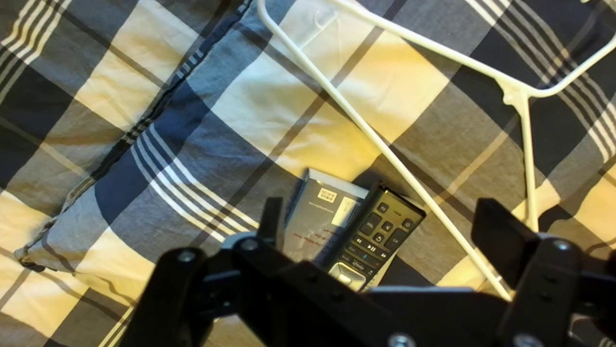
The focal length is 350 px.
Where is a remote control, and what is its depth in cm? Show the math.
Pixel: (386, 218)
Opposite edges: (348, 222), (392, 254)
Span in the image = sqrt((392 - 348)^2 + (254 - 222)^2) = 54 px
Physical span ≈ 4.8 cm
Depth = focal length * physical span / span in the image = 350 * 4.8 / 54 = 31.1 cm
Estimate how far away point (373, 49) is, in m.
0.308
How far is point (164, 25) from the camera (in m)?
0.433
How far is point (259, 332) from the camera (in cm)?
10.8
